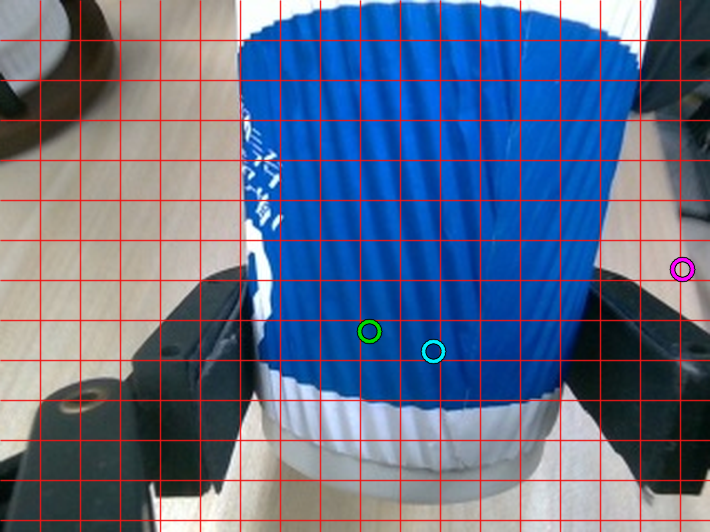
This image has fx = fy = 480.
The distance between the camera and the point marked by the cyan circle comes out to 6.0 cm.
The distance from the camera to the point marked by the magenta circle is 17.6 cm.
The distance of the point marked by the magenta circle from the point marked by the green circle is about 16.7 cm.
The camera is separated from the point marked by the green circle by 6.1 cm.
